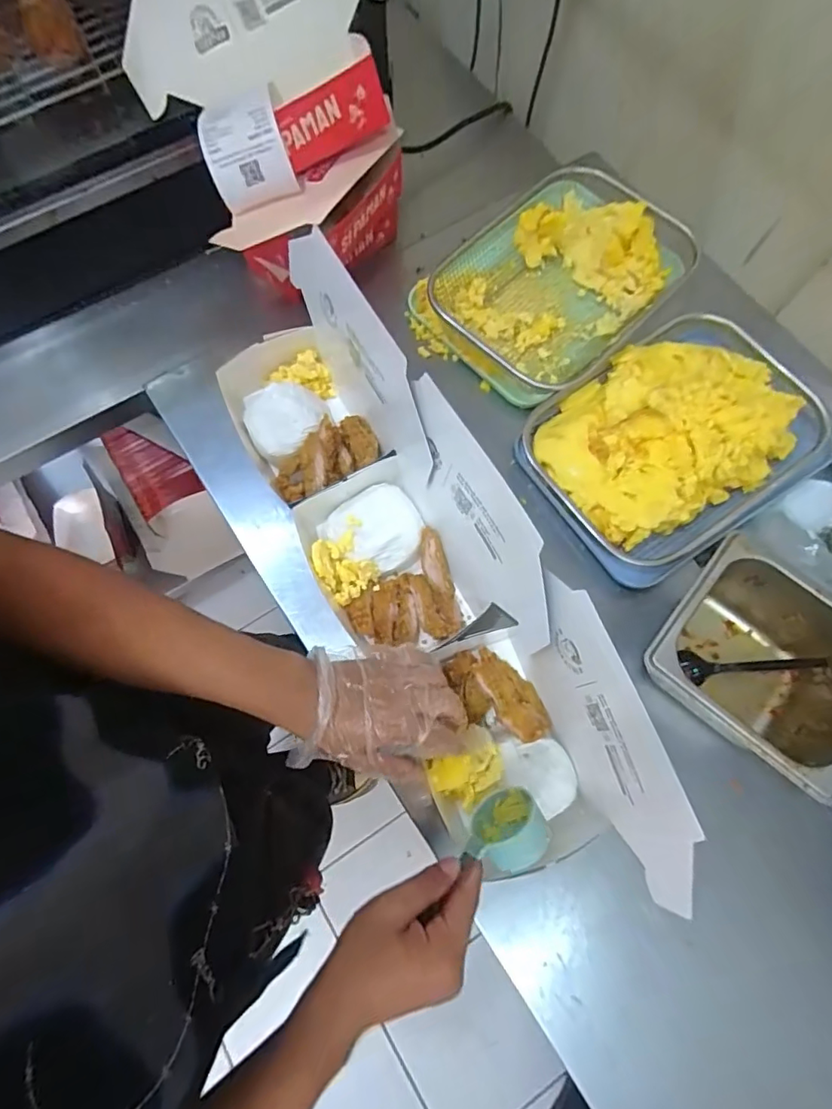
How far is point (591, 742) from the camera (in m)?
0.35
